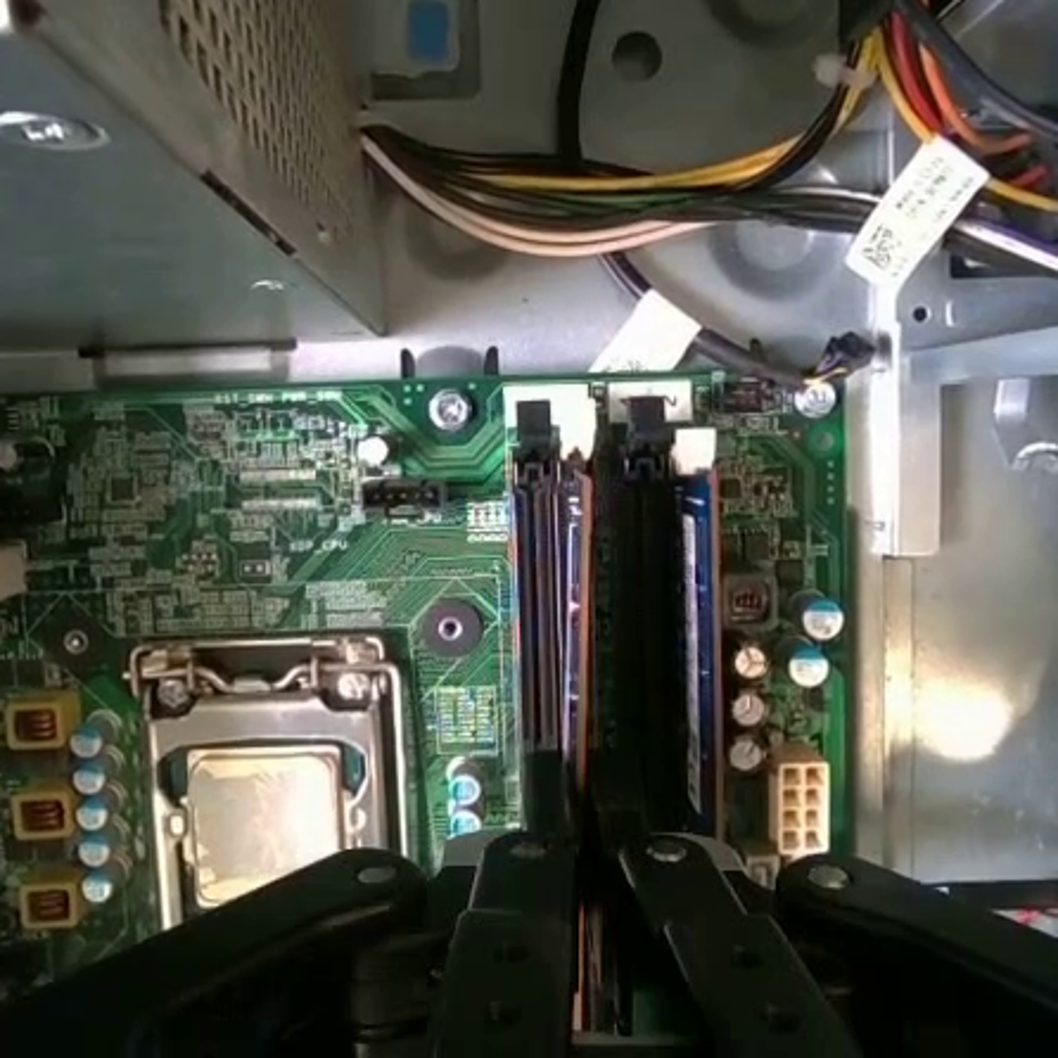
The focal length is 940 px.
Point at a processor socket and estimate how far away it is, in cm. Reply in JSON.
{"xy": [273, 731], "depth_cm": 18.4}
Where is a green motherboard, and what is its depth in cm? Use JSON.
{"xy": [10, 589], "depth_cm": 18.0}
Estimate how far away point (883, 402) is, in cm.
19.3
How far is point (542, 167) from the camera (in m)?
0.178
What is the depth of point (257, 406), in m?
0.184
